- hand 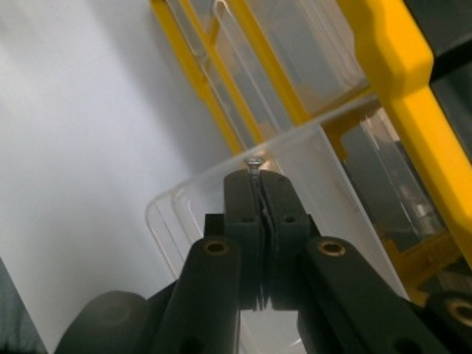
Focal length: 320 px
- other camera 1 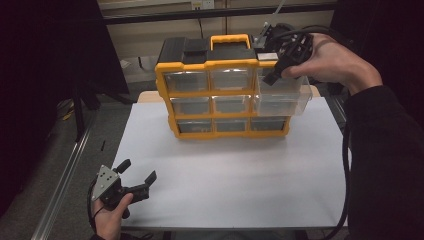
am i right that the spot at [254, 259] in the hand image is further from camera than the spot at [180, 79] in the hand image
no

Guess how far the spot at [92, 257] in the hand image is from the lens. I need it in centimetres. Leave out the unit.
38.0

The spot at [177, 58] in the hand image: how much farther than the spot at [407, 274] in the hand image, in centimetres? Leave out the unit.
20.9

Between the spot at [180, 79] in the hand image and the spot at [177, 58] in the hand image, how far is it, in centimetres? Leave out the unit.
2.9

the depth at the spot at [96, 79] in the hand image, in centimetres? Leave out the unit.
40.2

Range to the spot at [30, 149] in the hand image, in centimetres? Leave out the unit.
38.0

